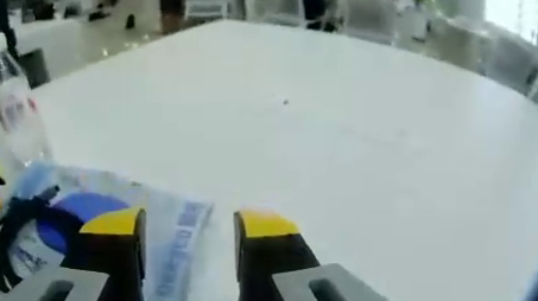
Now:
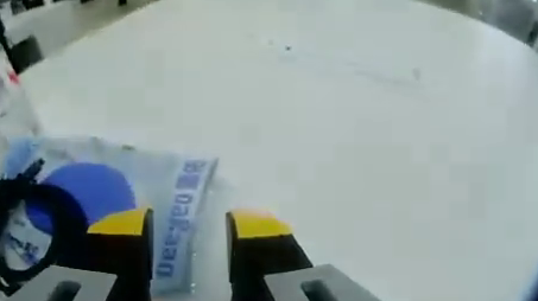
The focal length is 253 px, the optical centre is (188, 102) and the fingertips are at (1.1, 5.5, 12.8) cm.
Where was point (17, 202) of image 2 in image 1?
[28, 219]
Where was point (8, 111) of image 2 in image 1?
[22, 132]
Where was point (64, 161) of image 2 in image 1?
[76, 189]
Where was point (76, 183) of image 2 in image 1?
[85, 209]
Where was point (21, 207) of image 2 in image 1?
[32, 224]
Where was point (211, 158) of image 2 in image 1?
[209, 202]
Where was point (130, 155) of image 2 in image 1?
[137, 191]
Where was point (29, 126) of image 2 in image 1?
[40, 148]
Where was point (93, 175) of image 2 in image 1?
[101, 205]
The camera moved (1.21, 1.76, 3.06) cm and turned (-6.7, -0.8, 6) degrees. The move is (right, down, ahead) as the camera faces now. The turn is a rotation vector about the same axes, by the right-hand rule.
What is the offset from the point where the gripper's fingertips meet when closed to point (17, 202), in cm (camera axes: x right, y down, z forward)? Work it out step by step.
In image 1: (28, 219)
Lens distortion: too large to triangulate
Depth: about 17.5 cm
Right of the camera: about -15.3 cm
Down from the camera: about 9.0 cm
From the fingertips = (right, down, depth) - fingertips = (-15.3, 9.0, 17.5) - (1.1, 5.5, 12.8) = (-16.4, 3.5, 4.7) cm
Would closing now pinch that exact spot? no
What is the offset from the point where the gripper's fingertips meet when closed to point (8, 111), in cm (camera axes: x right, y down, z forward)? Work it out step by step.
In image 1: (22, 132)
Lens distortion: too large to triangulate
Depth: about 23.8 cm
Right of the camera: about -20.7 cm
Down from the camera: about 1.1 cm
From the fingertips = (right, down, depth) - fingertips = (-20.7, 1.1, 23.8) - (1.1, 5.5, 12.8) = (-21.8, -4.4, 11.0) cm
Would closing now pinch that exact spot? no
